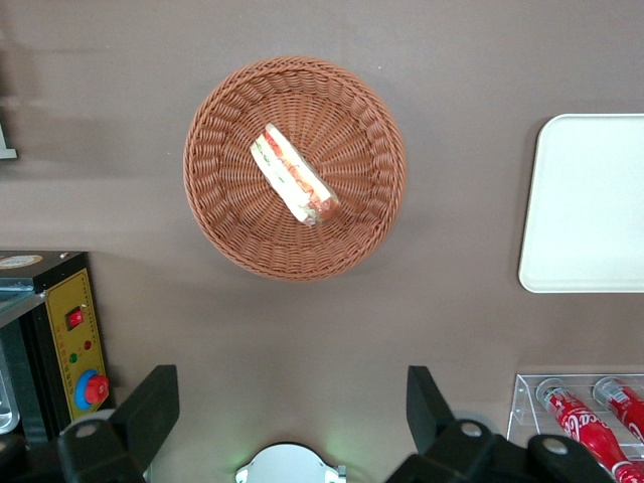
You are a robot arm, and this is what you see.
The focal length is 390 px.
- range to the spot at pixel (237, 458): 71cm
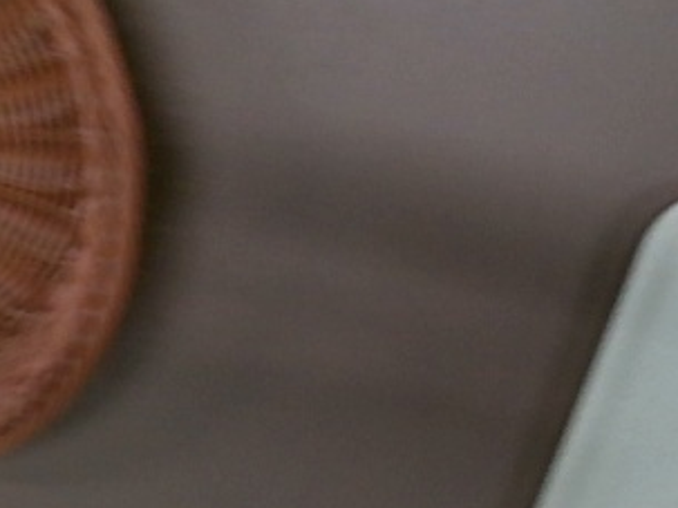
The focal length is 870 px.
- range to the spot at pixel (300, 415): 40cm
